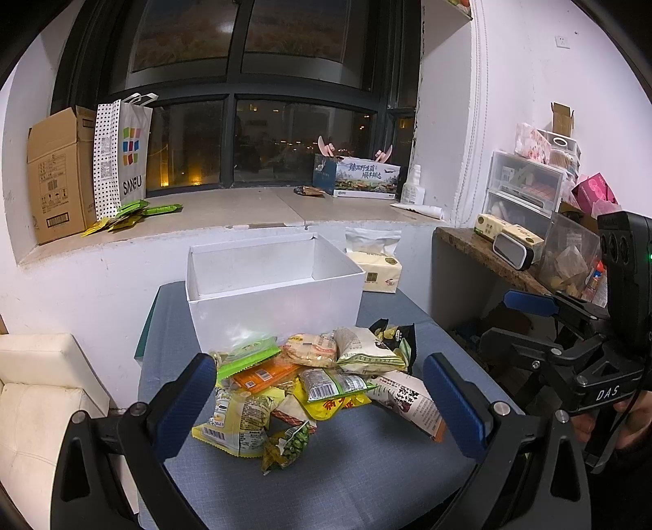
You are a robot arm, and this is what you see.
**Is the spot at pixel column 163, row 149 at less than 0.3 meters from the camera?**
Nope.

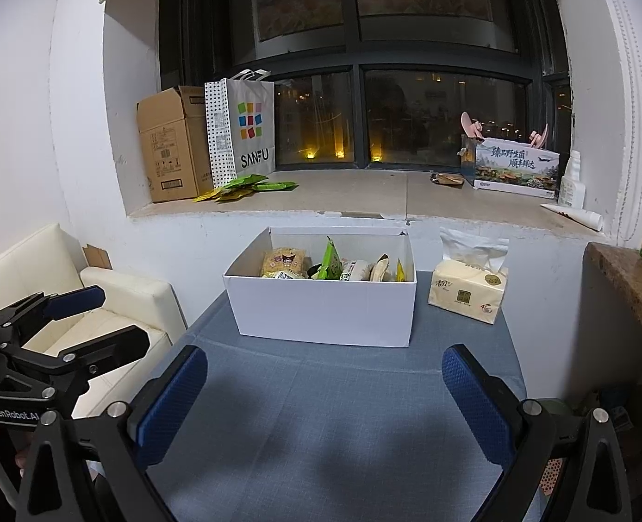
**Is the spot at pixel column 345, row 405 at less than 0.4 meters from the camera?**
Yep.

